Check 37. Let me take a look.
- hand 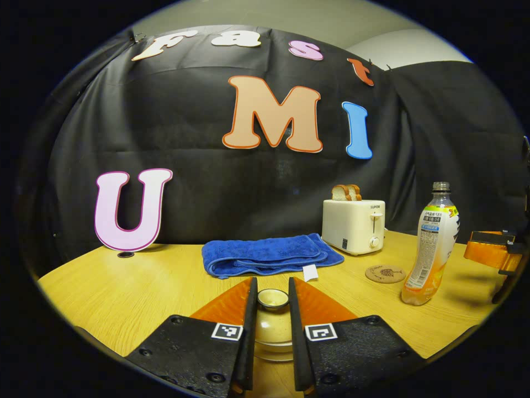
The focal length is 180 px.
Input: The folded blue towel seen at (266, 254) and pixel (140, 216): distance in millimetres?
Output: approx. 466 mm
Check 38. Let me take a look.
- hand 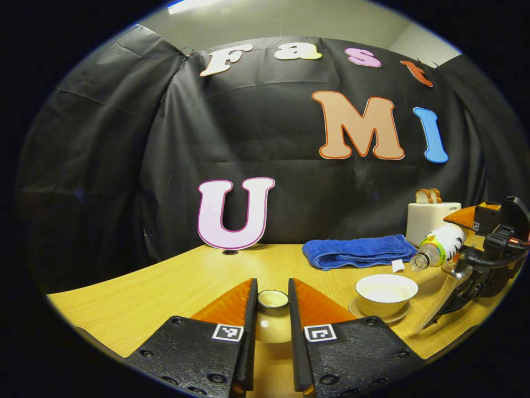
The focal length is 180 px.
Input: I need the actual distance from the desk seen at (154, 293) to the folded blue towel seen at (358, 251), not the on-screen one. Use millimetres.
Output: approx. 513 mm
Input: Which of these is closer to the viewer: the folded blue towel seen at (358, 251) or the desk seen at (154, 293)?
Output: the desk
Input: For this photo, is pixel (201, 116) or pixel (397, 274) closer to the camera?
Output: pixel (397, 274)
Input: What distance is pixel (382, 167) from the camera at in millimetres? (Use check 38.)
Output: approx. 603 mm
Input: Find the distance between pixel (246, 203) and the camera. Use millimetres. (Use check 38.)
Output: approx. 719 mm
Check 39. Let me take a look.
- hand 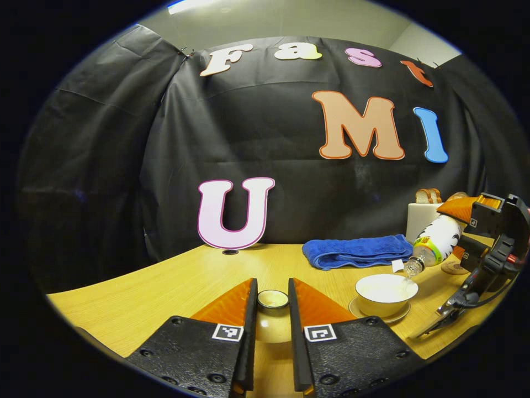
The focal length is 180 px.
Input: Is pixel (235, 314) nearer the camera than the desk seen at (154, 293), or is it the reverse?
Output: pixel (235, 314)
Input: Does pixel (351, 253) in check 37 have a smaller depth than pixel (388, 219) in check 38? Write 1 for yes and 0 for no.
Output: 1
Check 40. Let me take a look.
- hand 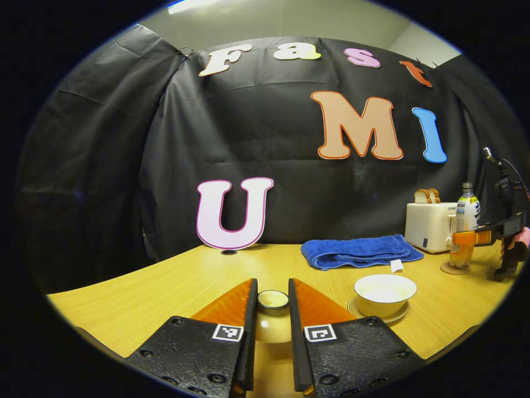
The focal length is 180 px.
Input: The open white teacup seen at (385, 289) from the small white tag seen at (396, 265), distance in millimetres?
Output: approx. 215 mm
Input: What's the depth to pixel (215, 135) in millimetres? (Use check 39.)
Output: approx. 782 mm
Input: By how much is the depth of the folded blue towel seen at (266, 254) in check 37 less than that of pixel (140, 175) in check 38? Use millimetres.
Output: 417 mm
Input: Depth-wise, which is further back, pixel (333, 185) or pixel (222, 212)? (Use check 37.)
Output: pixel (333, 185)
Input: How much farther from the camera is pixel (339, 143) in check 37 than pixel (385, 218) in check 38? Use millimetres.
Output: 126 mm
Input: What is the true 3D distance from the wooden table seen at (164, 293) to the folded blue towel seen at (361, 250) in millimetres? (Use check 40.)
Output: approx. 503 mm
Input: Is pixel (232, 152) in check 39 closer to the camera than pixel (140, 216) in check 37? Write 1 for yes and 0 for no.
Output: 0
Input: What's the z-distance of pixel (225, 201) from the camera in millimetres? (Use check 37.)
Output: approx. 594 mm
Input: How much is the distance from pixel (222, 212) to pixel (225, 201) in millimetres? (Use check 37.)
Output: approx. 45 mm
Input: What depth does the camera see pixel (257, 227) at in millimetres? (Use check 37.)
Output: approx. 631 mm
